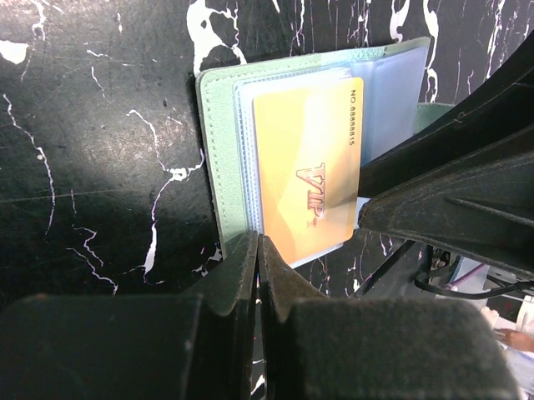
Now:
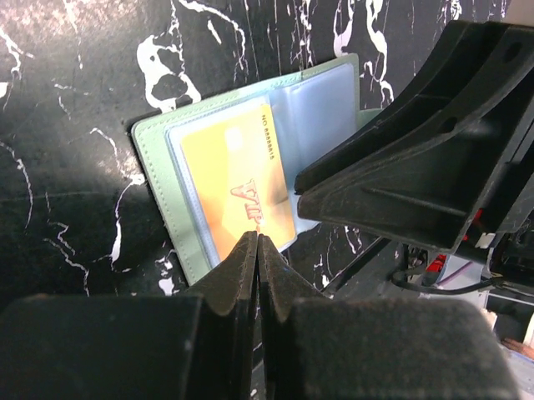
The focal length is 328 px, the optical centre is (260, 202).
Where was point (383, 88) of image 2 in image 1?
[429, 77]
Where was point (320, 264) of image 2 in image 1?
[353, 268]
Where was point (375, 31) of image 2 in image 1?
[430, 10]
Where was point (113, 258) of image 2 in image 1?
[147, 269]
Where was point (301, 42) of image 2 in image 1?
[360, 18]
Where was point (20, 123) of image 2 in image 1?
[42, 100]
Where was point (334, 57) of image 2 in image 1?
[389, 38]
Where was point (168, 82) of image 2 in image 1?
[220, 56]
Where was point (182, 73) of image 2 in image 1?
[235, 46]
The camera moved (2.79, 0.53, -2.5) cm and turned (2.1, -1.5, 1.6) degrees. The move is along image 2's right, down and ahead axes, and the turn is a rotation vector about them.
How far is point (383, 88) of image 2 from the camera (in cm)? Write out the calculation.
Same point in image 1: (429, 77)
Lens distortion: small
With the camera's turn undone = (429, 77) rotated by (-2.1, 1.5, -1.6) degrees = (434, 84)
Disparity in x = 434 − 383 = 51 px
Pixels from centre = 434 − 260 = 174 px
Depth = (focal length × move right − pixels from centre × move ahead) ÷ disparity = (328 × 2.79 − 174 × (-2.5)) ÷ 51 = (915.12 − (-435)) ÷ 51 = 1350.12 ÷ 51 = 26.5 cm
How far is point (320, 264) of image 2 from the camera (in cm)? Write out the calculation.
Same point in image 1: (353, 268)
Lens distortion: small
With the camera's turn undone = (353, 268) rotated by (-2.1, 1.5, -1.6) degrees = (365, 278)
Disparity in x = 365 − 320 = 45 px
Pixels from centre = 365 − 260 = 105 px
Depth = (focal length × move right − pixels from centre × move ahead) ÷ disparity = (328 × 2.79 − 105 × (-2.5)) ÷ 45 = (915.12 − (-262.5)) ÷ 45 = 1177.62 ÷ 45 = 26.2 cm
